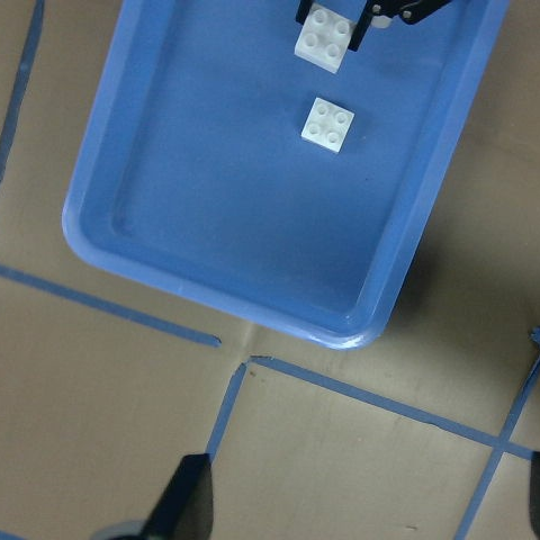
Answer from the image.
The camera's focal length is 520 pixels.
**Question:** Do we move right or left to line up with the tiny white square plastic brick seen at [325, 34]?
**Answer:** It's left for the tiny white square plastic brick seen at [325, 34].

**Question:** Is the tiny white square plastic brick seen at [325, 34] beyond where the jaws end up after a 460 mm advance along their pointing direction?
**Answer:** No

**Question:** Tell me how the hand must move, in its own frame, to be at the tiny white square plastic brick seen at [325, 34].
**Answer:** The TCP reaches the tiny white square plastic brick seen at [325, 34] after a tool-frame translation of 18 mm to the left, 206 mm up and 240 mm forward.

